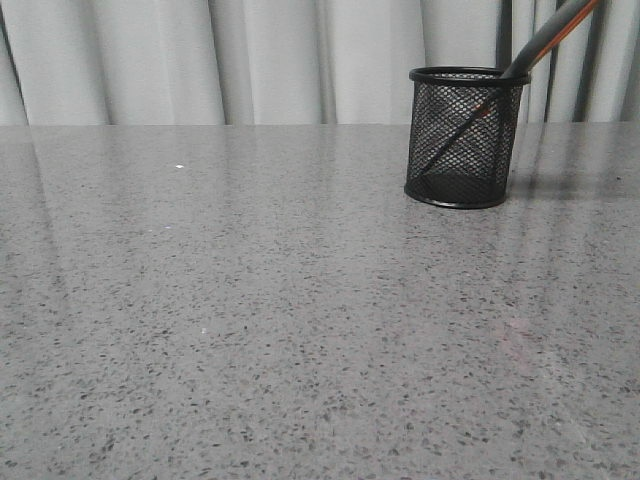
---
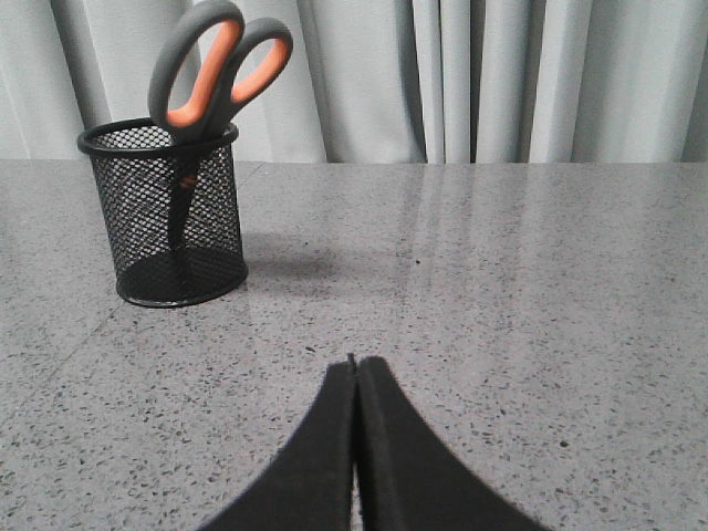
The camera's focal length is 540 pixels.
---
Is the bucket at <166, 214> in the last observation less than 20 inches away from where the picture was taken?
Yes
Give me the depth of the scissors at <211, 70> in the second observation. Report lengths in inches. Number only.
10.2
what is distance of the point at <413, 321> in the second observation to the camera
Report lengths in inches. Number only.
12.0
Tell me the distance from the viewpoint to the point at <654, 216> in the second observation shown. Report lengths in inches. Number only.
17.2
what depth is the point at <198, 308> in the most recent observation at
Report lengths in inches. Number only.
12.7
